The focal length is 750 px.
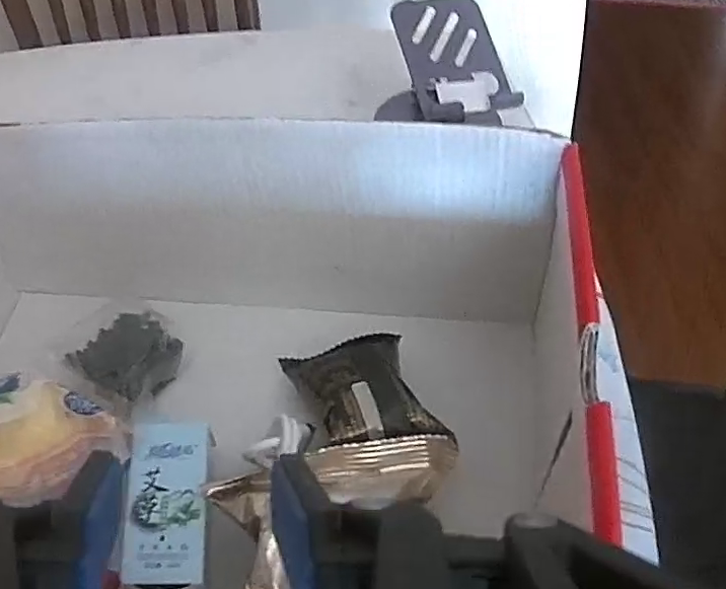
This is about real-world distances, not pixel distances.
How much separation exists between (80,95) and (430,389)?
1.167ft

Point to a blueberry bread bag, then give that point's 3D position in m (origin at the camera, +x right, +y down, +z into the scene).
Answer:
[23,444], at (-0.119, 0.055, 0.246)

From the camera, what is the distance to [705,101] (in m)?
1.831

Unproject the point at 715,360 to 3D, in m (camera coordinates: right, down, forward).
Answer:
(0.655, 0.117, 1.276)

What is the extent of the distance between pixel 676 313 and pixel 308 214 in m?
1.207

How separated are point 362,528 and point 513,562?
2.1cm

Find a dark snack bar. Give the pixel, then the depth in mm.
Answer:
(358,398), 292 mm

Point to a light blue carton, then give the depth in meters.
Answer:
(167, 495), 0.265 meters

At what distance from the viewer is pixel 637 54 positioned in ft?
6.511

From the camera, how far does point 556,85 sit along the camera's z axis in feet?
4.396

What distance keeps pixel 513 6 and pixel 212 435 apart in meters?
1.129

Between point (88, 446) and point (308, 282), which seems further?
point (308, 282)

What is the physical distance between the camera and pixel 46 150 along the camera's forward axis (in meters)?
0.309

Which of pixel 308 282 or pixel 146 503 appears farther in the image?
pixel 308 282

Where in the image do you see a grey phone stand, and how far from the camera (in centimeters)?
(449, 69), 42.0 centimeters

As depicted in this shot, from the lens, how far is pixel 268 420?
0.327 meters

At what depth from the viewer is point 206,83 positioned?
519 millimetres

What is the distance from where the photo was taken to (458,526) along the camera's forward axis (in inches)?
11.48

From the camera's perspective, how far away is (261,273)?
0.355 meters

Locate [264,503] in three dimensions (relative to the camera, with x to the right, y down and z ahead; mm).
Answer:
(-32, 71, 250)

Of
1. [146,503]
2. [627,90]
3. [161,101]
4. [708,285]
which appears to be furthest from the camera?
[627,90]
